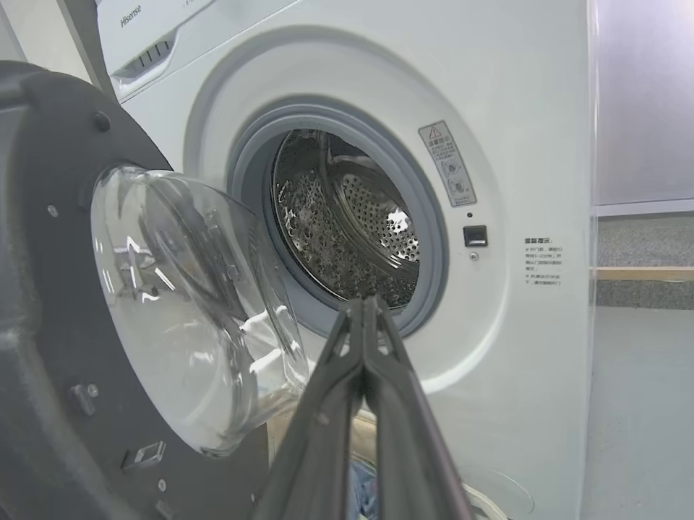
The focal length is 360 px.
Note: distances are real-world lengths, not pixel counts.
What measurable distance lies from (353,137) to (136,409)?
0.291 m

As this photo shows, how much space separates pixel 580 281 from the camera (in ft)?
0.966

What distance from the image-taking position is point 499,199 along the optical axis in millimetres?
305

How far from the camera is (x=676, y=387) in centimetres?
64.1

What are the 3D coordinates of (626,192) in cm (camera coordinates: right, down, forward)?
(88.9, -21.6, 107.5)

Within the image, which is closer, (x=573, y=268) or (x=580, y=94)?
(x=580, y=94)

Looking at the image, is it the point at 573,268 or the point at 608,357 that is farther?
the point at 608,357

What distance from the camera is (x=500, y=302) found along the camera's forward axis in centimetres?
35.6

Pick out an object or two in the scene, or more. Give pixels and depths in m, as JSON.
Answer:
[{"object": "washing machine", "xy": [532, 144], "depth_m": 0.269}]

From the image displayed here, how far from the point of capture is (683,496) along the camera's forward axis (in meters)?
0.478

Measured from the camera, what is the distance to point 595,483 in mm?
531

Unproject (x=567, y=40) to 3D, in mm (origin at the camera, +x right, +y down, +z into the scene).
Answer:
(149, -148, 228)

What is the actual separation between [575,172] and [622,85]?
1.036 meters

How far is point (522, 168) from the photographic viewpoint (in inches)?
11.04

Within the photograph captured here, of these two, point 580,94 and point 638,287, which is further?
point 638,287

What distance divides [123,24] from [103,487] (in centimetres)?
48.7

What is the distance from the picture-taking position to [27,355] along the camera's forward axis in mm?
155

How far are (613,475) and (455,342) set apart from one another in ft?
1.316
